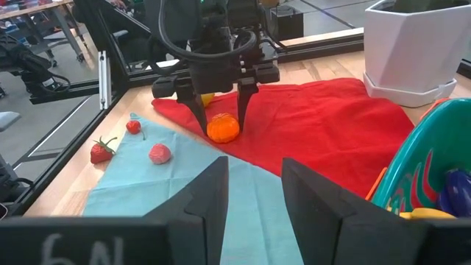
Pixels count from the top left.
**To find the basket near (422, 177) in a copy of this photo flipped top-to-bottom, should you look on the left or right?**
right

**If you guide a person sharing the camera's view toward the basket near (422, 177) by clock directions, with 12 straight ahead, is it closer to 9 o'clock or 3 o'clock?**
3 o'clock

